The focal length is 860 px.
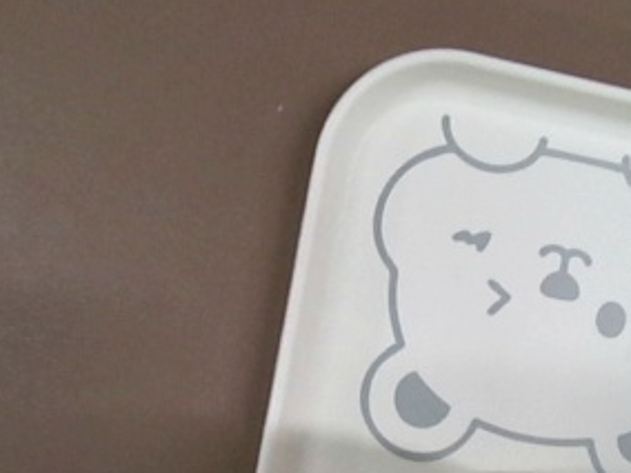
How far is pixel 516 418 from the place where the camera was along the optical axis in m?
0.221

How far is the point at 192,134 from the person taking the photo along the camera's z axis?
23.2 cm

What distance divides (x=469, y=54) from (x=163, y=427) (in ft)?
0.403

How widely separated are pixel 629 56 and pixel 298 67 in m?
0.090

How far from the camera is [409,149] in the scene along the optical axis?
0.748 ft

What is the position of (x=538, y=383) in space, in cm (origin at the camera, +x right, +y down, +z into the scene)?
(5.9, 3.9, 22.2)

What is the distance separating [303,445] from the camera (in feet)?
0.717

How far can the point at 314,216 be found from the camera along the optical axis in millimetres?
219

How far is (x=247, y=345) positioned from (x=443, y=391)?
52 mm

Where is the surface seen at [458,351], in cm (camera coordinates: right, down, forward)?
(3.8, 3.0, 22.2)

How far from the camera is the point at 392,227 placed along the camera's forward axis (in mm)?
226

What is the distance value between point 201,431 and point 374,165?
8.2 centimetres

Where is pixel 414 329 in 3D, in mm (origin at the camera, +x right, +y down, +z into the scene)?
(26, 24, 223)

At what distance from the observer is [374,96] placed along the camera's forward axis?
0.224 meters

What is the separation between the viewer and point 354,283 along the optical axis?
22.4 centimetres

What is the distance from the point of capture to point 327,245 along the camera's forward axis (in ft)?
0.735

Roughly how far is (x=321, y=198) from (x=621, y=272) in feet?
0.271

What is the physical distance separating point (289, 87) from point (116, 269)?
6.5 centimetres
